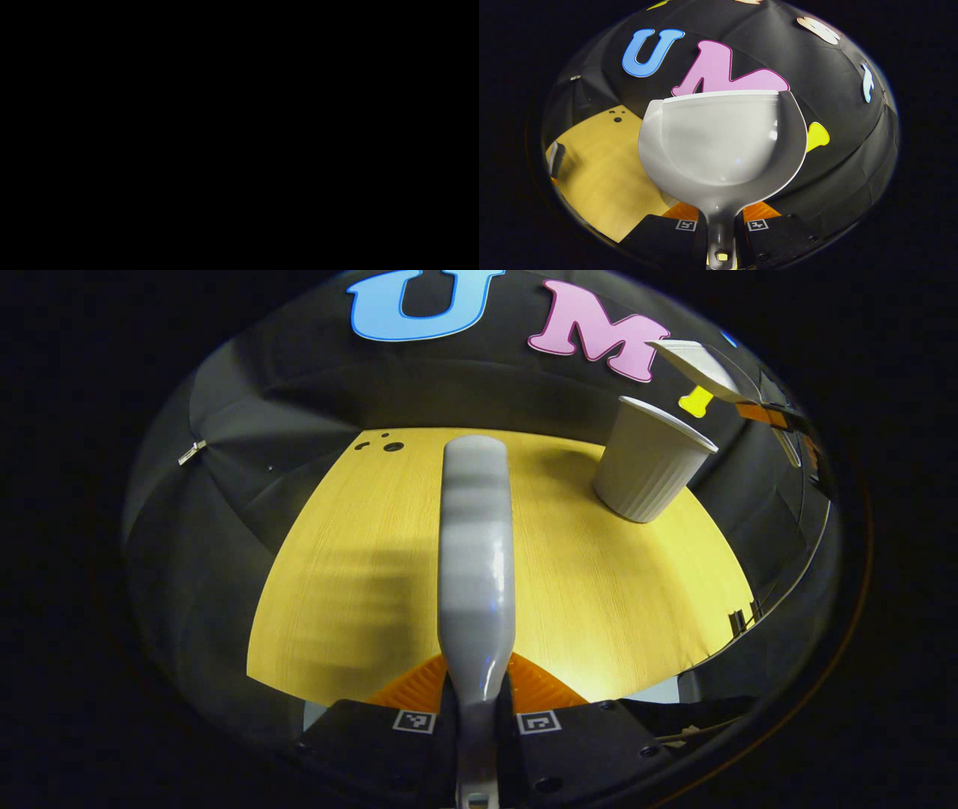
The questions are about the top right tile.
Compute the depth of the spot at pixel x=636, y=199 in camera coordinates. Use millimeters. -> That's 249 millimeters.
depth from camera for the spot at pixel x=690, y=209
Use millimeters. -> Somewhere near 86 millimeters.
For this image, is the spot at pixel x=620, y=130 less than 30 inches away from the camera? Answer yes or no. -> yes
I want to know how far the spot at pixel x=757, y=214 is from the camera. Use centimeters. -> It's about 7.5 centimeters away.
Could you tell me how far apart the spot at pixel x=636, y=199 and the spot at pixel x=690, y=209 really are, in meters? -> Just about 0.311 meters.
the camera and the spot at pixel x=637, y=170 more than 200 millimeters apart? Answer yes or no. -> yes
